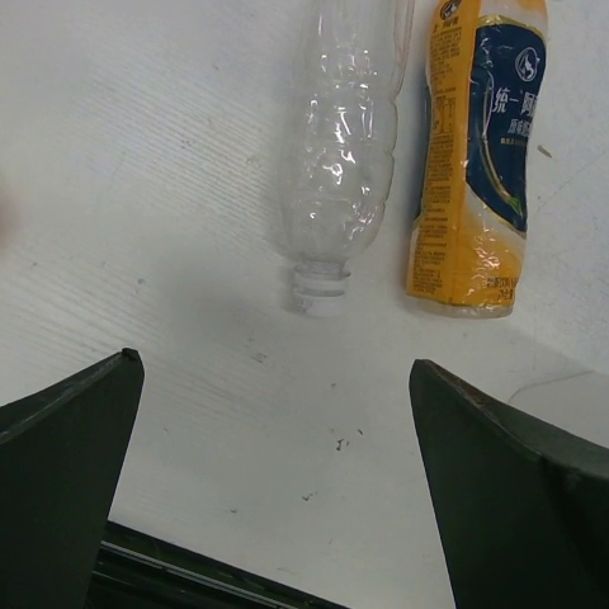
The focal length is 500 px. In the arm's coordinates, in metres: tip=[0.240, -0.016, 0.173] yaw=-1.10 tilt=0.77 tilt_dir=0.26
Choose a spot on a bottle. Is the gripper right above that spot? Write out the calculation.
Bottle: at (341, 132)
Going straight down, the gripper lands at: (233, 303)
Offset right in the picture ≈ 0.051 m
Offset up in the picture ≈ 0.092 m
Picture right, in the arm's axes = (cos(yaw), sin(yaw)) = (cos(-1.10), sin(-1.10)) = (0.454, -0.891)
Picture up, in the arm's axes = (-sin(yaw), cos(yaw)) = (0.891, 0.454)
Move = offset right * picture right + offset up * picture up = 0.051 * (0.454, -0.891) + 0.092 * (0.891, 0.454) = (0.105, -0.004) m
New position = tip + move = (0.240, -0.016) + (0.105, -0.004) = (0.345, -0.020) m
Length of the move = sqrt(0.105^2 + (-0.004)^2) = 0.105 m
Lined up (within 0.02 m)? 0.105 >= 0.02, so no
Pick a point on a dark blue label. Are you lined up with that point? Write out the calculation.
Dark blue label: at (511, 53)
Going straight down, the gripper lands at: (233, 303)
Offset right in the picture ≈ 0.141 m
Offset up in the picture ≈ 0.136 m
Picture right, in the arm's axes = (cos(yaw), sin(yaw)) = (cos(-1.10), sin(-1.10)) = (0.454, -0.891)
Picture up, in the arm's axes = (-sin(yaw), cos(yaw)) = (0.891, 0.454)
Move = offset right * picture right + offset up * picture up = 0.141 * (0.454, -0.891) + 0.136 * (0.891, 0.454) = (0.185, -0.064) m
New position = tip + move = (0.240, -0.016) + (0.185, -0.064) = (0.425, -0.080) m
Length of the move = sqrt(0.185^2 + (-0.064)^2) = 0.196 m
Lined up (within 0.02 m)? 0.196 >= 0.02, so no
